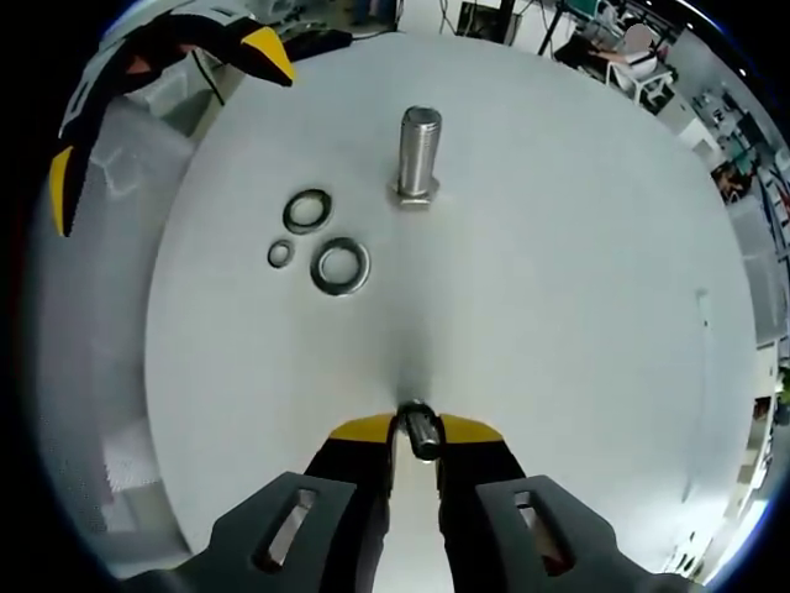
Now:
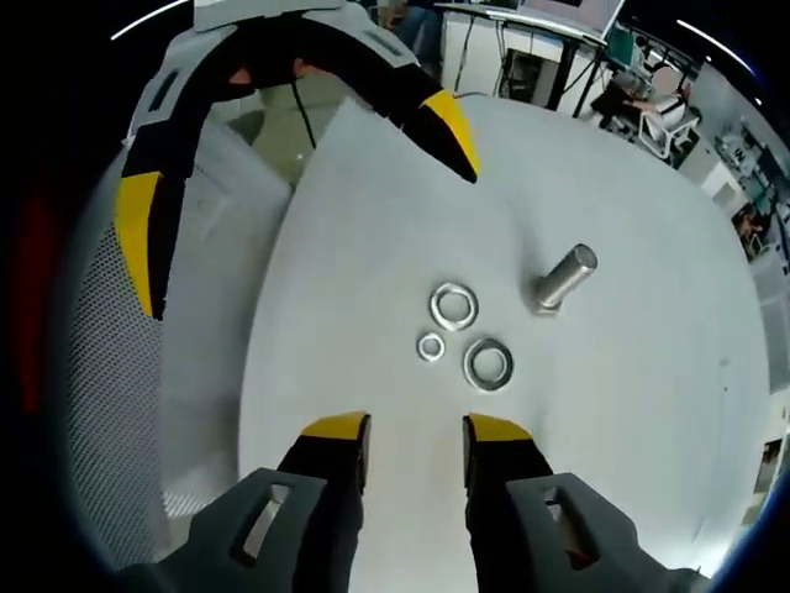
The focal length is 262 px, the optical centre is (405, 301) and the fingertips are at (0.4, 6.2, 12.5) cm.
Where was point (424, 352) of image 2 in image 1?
[274, 260]
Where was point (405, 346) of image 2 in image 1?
[258, 259]
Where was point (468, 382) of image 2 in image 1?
[316, 286]
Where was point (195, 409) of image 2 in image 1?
[115, 364]
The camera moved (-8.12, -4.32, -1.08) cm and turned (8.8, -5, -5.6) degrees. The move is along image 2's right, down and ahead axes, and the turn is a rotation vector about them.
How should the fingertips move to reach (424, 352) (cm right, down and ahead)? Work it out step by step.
Same point in image 1: (274, 260)
Lens distortion: too large to triangulate
Depth by eye ≈ 17.1 cm
Right of the camera = (x - centre x) · depth / focal length = (424 - 405) · 17.1 / 262 = 1.2 cm
Down from the camera = (y - centre y) · depth / focal length = (352 - 301) · 17.1 / 262 = 3.3 cm
Offset = (right, down, depth) - fingertips = (1.2, 3.3, 17.1) - (0.4, 6.2, 12.5) = (0.8, -2.9, 4.6) cm
Between the fingers? no
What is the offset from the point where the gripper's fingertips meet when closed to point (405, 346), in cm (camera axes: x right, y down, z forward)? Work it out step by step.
Same point in image 1: (258, 259)
Lens distortion: too large to triangulate
Depth by eye ≈ 17.3 cm
Right of the camera = (x - centre x) · depth / focal length = (405 - 405) · 17.3 / 262 = 0.0 cm
Down from the camera = (y - centre y) · depth / focal length = (346 - 301) · 17.3 / 262 = 3.0 cm
Offset = (right, down, depth) - fingertips = (0.0, 3.0, 17.3) - (0.4, 6.2, 12.5) = (-0.4, -3.2, 4.8) cm
Between the fingers? no
